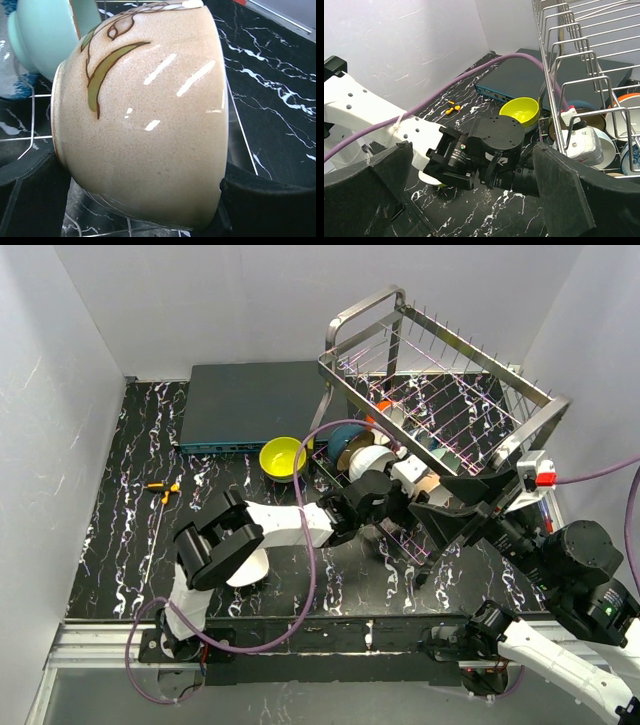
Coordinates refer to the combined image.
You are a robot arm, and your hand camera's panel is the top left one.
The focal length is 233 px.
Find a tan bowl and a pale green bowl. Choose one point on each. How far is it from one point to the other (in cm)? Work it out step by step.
Tan bowl: pixel (147, 114), depth ≈ 7.4 cm
Pale green bowl: pixel (48, 23), depth ≈ 14.7 cm
Gap in the image plane ≈ 8.1 cm
Depth gap = 14.7 - 7.4 = 7.3 cm
Distance = √(gap in the image plane² + depth gap²) = √(8.1² + 7.3²) = 10.9 cm
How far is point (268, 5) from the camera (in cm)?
39.2
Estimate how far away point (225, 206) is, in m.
0.076
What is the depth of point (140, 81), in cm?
7.5
